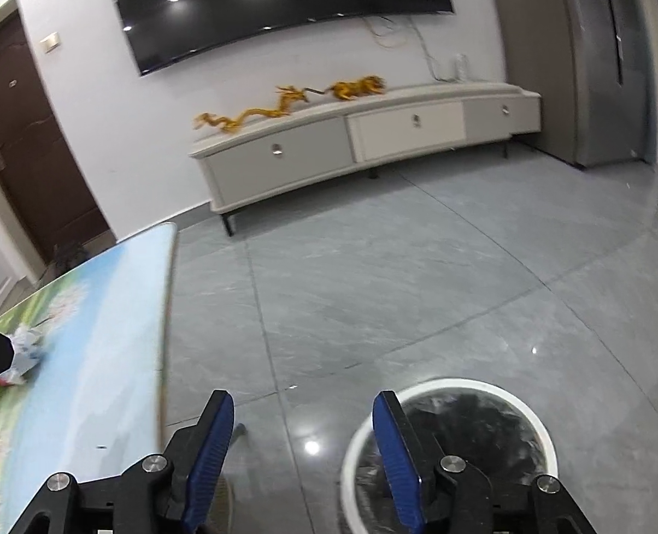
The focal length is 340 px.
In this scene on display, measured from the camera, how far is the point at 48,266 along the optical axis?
1.943 metres

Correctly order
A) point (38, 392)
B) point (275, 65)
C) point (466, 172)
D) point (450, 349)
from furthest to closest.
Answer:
point (466, 172)
point (275, 65)
point (450, 349)
point (38, 392)

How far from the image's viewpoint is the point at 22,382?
236 millimetres

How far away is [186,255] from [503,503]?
149.8 centimetres

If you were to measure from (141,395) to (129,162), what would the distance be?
1.567 m

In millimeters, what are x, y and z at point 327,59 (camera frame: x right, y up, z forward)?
(13, 1008, 1409)

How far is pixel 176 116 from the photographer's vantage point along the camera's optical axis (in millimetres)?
1349

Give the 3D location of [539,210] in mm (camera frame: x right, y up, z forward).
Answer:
(848, 254, 1163)

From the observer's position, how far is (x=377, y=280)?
0.997 metres

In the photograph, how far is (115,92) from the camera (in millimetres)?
1182

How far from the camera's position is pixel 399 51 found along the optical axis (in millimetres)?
1463

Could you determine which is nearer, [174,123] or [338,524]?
[338,524]

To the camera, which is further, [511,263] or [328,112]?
[328,112]

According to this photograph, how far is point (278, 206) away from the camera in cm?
158.1

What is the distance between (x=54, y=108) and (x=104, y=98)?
285 millimetres

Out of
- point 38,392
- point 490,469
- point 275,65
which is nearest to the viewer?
point 38,392

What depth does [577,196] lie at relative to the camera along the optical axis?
1.216 meters

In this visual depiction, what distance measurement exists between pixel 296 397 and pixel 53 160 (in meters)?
2.300

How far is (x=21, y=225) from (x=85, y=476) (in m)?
2.698

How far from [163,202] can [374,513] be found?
65.38 inches

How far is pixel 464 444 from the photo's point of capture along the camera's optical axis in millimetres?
381

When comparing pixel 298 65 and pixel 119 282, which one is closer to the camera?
pixel 119 282

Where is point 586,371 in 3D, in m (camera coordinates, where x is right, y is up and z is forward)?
(0.610, -0.214, 0.591)
